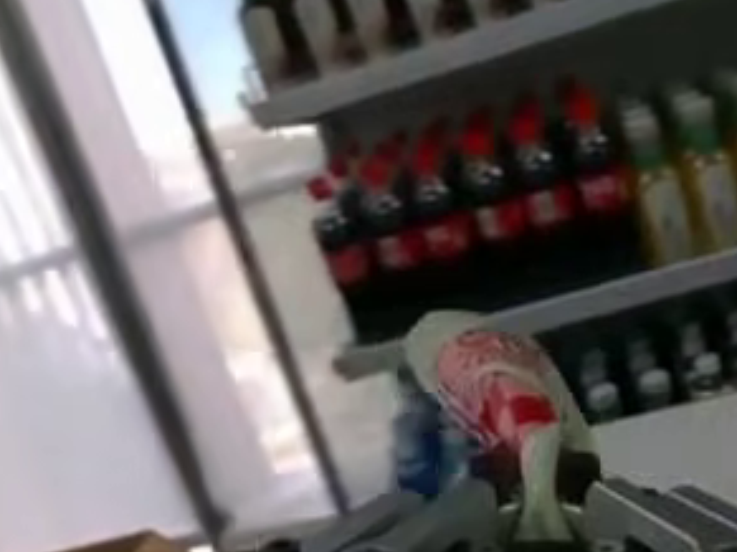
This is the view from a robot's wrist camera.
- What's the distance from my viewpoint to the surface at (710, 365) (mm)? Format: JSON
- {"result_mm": 1082}
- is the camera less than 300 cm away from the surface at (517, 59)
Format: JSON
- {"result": true}
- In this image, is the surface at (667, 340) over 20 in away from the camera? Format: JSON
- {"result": true}
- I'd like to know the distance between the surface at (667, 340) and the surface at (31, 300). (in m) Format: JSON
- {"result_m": 1.516}
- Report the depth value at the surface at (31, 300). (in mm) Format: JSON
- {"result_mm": 2094}
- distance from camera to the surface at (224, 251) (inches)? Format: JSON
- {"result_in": 75.5}
